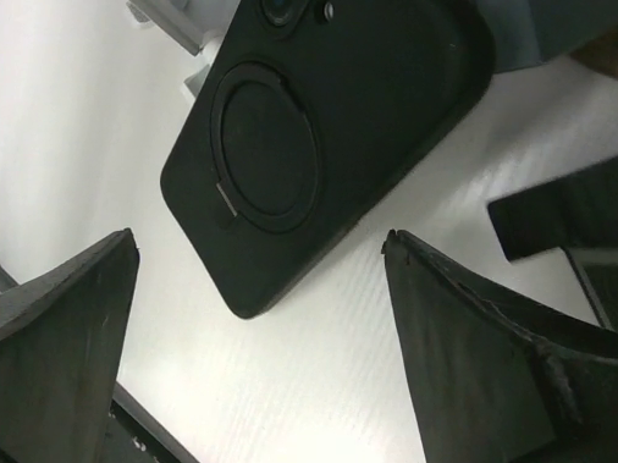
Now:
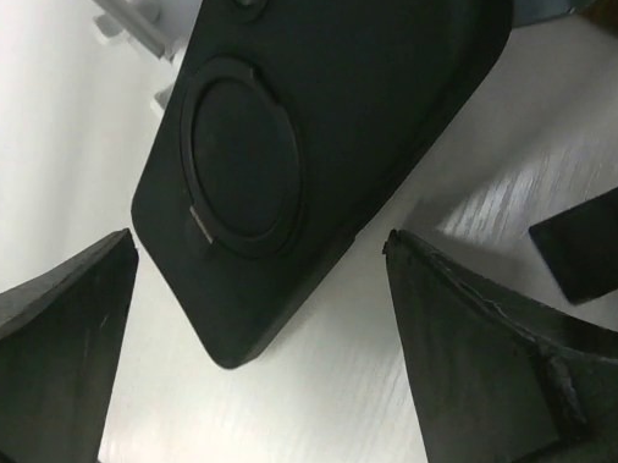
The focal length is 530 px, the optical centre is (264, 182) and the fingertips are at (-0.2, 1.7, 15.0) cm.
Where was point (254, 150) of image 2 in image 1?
[278, 145]
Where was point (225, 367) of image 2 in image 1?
[242, 317]
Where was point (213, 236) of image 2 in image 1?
[237, 210]
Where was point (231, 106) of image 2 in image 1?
[259, 105]
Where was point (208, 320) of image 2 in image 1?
[228, 278]
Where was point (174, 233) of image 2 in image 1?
[200, 204]
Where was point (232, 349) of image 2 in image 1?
[249, 303]
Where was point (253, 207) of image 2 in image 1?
[274, 191]
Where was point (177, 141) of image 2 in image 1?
[207, 126]
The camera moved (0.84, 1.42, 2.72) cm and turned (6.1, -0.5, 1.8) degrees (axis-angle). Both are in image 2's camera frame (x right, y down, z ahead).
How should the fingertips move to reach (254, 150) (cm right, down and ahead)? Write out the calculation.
Match in image 1: (278, 145)
Lens distortion: small
Corrected for the turn = (278, 145) rotated by (-6.1, 0.5, -1.8) degrees = (282, 201)
Shift in y = 201 - 150 = 51 px
Pixels from centre = 201 - 182 = 19 px
Depth = (focal length * move down - pixels from centre * move ahead) / shift = (530 * 1.42 - 19 * 2.72) / 51 = (752.6 - 51.68) / 51 = 700.92 / 51 = 13.7 cm
Right of the camera = (x - centre x) * depth / focal length = (254 - 264) * 13.7 / 530 = -0.3 cm
Down from the camera = (y - centre y) * depth / focal length = (150 - 182) * 13.7 / 530 = -0.8 cm
Offset = (right, down, depth) - fingertips = (-0.3, -0.8, 13.7) - (-0.2, 1.7, 15.0) = (-0.1, -2.5, -1.3) cm
Between the fingers? no
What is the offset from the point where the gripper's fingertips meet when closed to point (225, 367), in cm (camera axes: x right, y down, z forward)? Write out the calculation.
Match in image 1: (242, 317)
Lens distortion: small
Corrected for the turn = (242, 317) rotated by (-6.1, 0.5, -1.8) degrees = (251, 380)
Shift in x = 251 - 225 = 26 px
Pixels from centre = 251 - 264 = -13 px
Depth = (focal length * move right - pixels from centre * move ahead) / shift = (530 * 0.84 - (-13) * 2.72) / 26 = (445.2 - (-35.36)) / 26 = 480.56 / 26 = 18.5 cm
Right of the camera = (x - centre x) * depth / focal length = (225 - 264) * 18.5 / 530 = -1.4 cm
Down from the camera = (y - centre y) * depth / focal length = (367 - 182) * 18.5 / 530 = 6.5 cm
Offset = (right, down, depth) - fingertips = (-1.4, 6.5, 18.5) - (-0.2, 1.7, 15.0) = (-1.2, 4.8, 3.5) cm
Between the fingers? no
